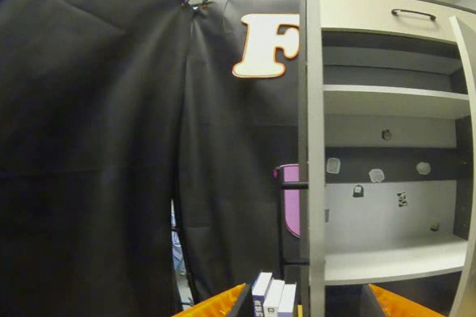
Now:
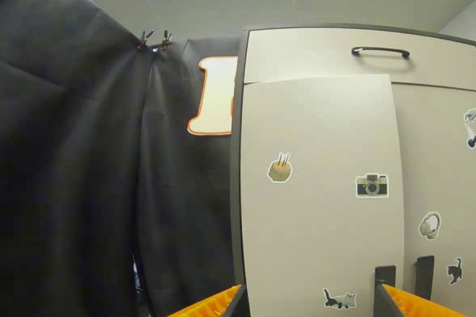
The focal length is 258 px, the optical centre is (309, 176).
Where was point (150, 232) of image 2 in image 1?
[191, 169]
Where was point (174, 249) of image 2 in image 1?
[213, 185]
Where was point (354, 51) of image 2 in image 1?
[393, 11]
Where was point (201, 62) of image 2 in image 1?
[243, 17]
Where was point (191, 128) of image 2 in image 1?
[236, 72]
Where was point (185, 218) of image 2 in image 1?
[226, 155]
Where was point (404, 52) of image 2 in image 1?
[432, 16]
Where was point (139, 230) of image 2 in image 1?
[180, 167]
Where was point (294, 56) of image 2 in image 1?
[345, 12]
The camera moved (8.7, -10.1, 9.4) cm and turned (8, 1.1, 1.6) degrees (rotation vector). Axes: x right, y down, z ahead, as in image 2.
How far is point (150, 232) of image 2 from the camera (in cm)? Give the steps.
Same point in image 1: (191, 169)
Lens distortion: too large to triangulate
Estimated depth ≈ 65.3 cm
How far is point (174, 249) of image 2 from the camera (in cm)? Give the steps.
Same point in image 1: (213, 185)
Lens distortion: too large to triangulate
Estimated depth ≈ 68.0 cm
